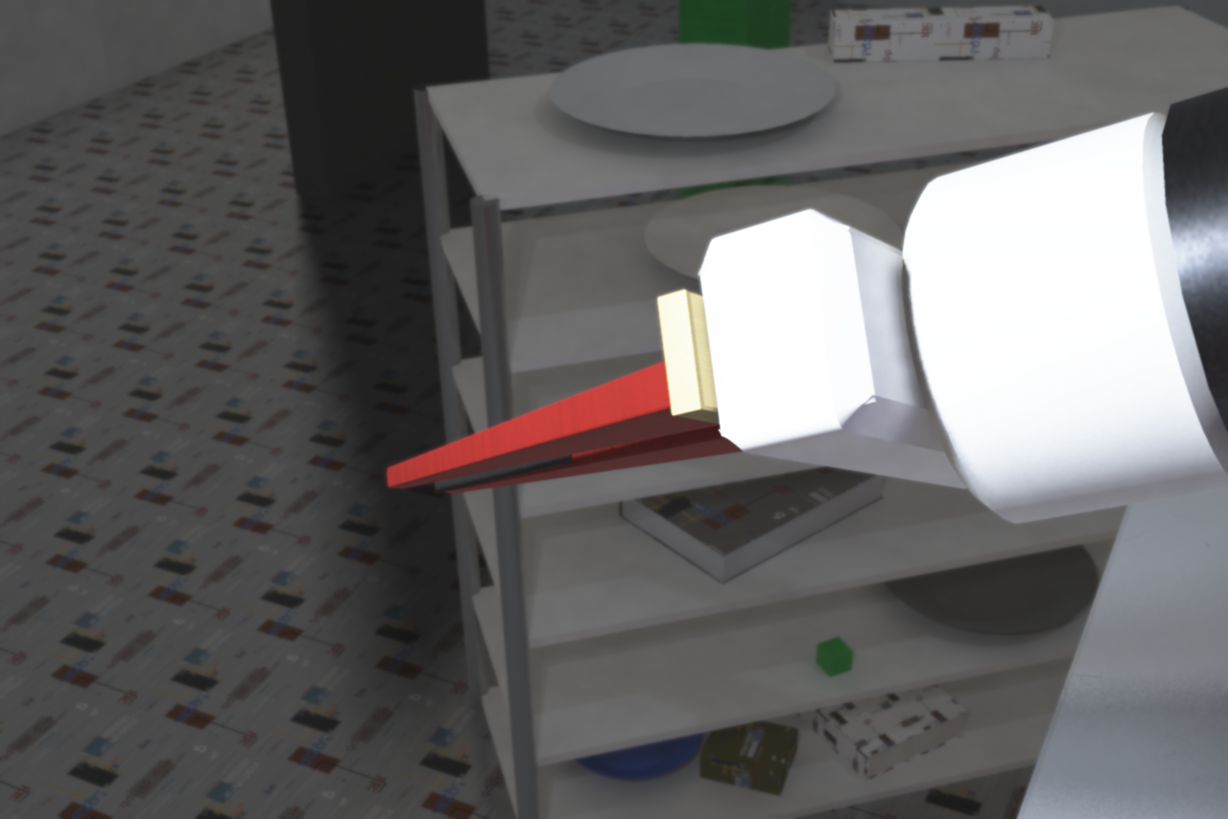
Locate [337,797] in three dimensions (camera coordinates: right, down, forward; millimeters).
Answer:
(-276, 387, 1547)

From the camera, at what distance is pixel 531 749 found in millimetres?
1363

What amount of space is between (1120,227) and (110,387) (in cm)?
222.1

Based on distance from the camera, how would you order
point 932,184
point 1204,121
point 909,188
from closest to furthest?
point 1204,121 → point 932,184 → point 909,188

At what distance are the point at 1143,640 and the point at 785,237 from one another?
36.2 cm

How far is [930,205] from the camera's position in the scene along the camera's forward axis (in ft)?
0.809

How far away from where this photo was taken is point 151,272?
8.644ft

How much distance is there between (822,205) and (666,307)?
1.178 m

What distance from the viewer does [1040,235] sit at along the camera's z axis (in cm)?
23.0

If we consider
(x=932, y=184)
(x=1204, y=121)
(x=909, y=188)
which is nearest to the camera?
(x=1204, y=121)

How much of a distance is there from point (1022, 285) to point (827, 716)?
4.556 ft

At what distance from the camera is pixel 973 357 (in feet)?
0.765

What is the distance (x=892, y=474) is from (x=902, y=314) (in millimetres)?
44

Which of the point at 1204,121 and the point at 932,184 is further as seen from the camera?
the point at 932,184

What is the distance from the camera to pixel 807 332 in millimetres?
227

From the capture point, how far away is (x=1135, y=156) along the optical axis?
0.228 metres

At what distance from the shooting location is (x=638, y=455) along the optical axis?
308mm

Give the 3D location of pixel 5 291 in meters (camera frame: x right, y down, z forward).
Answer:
(-1.015, -0.197, 2.587)

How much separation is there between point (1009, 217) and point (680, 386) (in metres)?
0.056

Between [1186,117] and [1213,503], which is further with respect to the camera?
[1213,503]

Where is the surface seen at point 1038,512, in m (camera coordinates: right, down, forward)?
(0.068, 0.017, 0.249)

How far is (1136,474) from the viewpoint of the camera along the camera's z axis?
0.234 m
